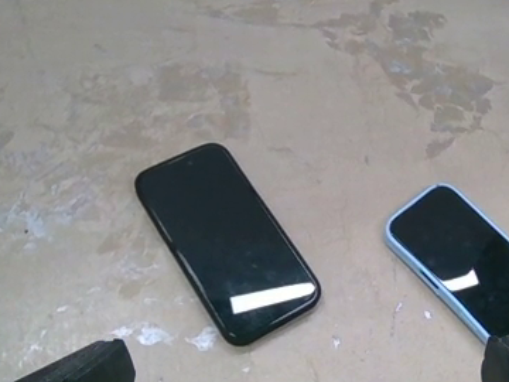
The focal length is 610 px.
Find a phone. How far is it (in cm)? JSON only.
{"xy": [246, 270], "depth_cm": 42.0}
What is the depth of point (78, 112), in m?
0.465
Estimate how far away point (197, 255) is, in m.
0.419
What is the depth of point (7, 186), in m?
0.428
